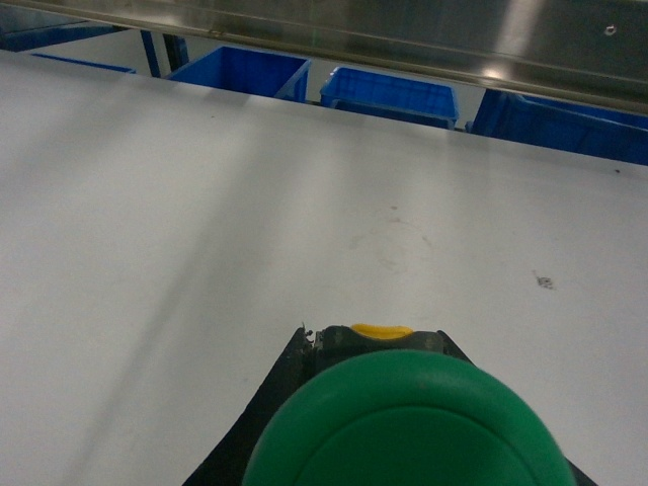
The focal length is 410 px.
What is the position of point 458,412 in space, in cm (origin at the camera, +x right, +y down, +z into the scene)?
(1.9, 2.5, 6.2)

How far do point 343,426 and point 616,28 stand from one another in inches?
18.84

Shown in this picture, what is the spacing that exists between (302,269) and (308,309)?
4.3 centimetres

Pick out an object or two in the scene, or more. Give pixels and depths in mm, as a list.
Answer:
- round green mushroom-capped push-button (400, 419): 62 mm

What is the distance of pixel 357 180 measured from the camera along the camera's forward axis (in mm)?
455

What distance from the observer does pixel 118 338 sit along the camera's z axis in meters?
0.296

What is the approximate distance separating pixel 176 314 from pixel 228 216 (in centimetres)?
11.9

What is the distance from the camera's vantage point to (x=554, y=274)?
387mm

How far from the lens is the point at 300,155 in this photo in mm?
477

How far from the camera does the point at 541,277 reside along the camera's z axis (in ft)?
1.256

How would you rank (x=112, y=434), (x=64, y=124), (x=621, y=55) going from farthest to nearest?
(x=64, y=124), (x=621, y=55), (x=112, y=434)

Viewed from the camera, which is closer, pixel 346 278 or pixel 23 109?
pixel 346 278

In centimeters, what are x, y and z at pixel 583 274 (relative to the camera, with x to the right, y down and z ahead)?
(24.4, 2.3, 39.1)

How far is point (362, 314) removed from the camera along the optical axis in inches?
13.10

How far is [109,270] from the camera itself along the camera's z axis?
0.338m

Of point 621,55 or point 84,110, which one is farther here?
point 84,110

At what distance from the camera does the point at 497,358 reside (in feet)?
1.042

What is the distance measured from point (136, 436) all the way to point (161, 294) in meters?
0.111
